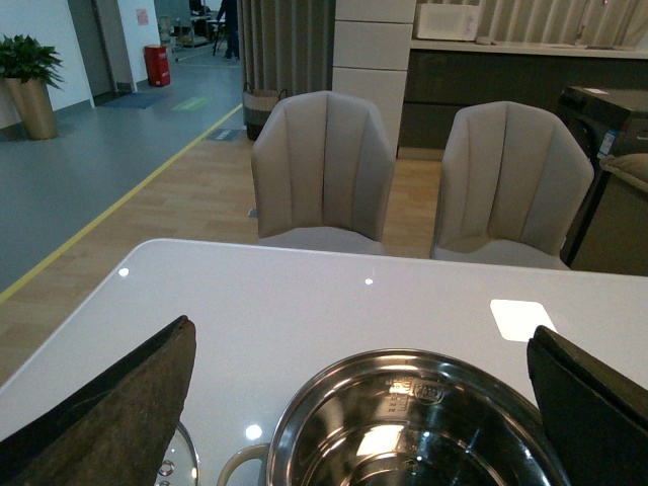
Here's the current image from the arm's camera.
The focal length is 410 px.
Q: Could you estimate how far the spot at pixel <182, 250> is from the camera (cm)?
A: Approx. 81.0 cm
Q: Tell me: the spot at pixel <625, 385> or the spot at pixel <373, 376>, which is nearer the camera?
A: The spot at pixel <625, 385>
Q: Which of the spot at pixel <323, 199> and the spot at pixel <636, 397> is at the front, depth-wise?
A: The spot at pixel <636, 397>
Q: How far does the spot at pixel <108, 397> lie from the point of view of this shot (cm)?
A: Approx. 7.0 cm
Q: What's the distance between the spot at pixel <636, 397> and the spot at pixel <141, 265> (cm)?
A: Approx. 79.8 cm
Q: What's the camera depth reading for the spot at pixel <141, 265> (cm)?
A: Approx. 76.3 cm
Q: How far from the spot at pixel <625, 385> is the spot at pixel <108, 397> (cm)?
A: Approx. 9.6 cm
